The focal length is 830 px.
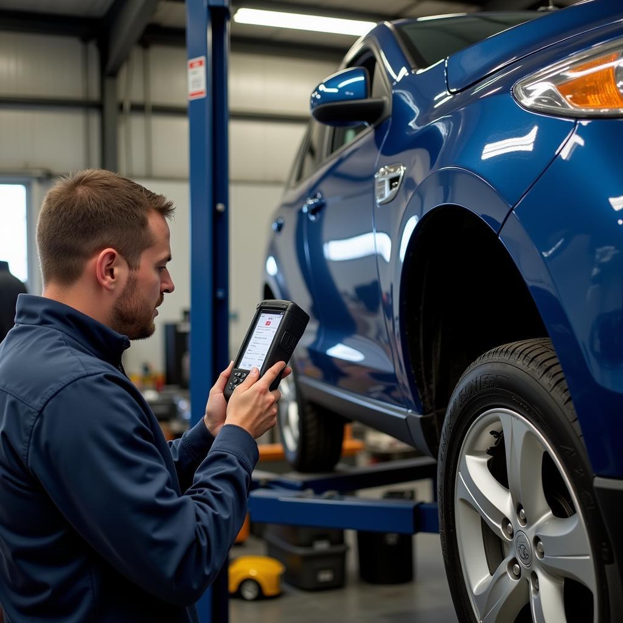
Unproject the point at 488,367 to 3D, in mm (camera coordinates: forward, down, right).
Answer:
(1502, 102, 321)

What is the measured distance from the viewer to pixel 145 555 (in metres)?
1.09

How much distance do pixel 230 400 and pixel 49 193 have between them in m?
0.45

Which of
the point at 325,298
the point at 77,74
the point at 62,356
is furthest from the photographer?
the point at 77,74

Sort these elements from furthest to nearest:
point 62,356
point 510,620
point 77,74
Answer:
point 77,74
point 510,620
point 62,356

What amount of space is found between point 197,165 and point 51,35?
27.9ft

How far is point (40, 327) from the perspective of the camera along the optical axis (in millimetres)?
1245

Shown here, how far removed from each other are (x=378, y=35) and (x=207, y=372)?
3.78ft

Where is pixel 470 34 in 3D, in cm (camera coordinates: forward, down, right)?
(238, -80, 46)

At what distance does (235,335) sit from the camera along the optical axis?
10.3 meters

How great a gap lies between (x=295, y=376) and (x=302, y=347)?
0.93ft

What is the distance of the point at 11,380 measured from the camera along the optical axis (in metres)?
1.16

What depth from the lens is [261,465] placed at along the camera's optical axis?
4809 millimetres

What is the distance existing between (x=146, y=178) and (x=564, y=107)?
370 inches

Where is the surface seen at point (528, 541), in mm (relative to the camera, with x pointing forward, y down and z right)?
(1419, 394, 372)

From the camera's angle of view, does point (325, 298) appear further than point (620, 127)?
Yes

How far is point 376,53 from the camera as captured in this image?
2373mm

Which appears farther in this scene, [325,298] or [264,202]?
[264,202]

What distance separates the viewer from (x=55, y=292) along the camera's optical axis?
50.8 inches

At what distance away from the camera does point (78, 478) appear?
1085 millimetres

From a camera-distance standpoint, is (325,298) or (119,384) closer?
(119,384)

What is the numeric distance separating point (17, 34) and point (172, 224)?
3051 mm

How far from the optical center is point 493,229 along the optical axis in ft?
4.65
